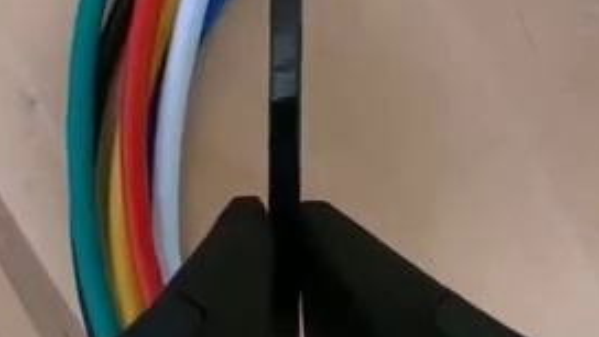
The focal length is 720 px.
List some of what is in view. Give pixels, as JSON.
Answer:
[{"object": "cables", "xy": [161, 40]}]

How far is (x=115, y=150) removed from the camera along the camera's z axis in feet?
0.408

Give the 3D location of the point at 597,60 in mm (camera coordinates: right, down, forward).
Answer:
(51, -19, 127)

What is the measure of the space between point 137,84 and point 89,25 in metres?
0.014

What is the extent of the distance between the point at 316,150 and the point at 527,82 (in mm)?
39

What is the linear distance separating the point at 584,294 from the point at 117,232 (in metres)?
0.086

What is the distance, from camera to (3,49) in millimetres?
126

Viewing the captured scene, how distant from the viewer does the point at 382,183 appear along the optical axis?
0.133m

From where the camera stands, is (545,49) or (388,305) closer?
(388,305)

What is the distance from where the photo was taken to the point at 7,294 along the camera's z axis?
5.41 inches

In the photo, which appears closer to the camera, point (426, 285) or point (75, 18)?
point (426, 285)

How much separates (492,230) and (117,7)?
0.078 m

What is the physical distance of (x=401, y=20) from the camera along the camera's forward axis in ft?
0.411

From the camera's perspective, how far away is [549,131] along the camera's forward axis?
0.428 ft

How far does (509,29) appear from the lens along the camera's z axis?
12.6 cm

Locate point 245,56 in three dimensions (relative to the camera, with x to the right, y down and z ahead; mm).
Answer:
(-10, -20, 127)

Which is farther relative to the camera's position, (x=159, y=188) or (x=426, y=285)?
(x=159, y=188)

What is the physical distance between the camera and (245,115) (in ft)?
0.424
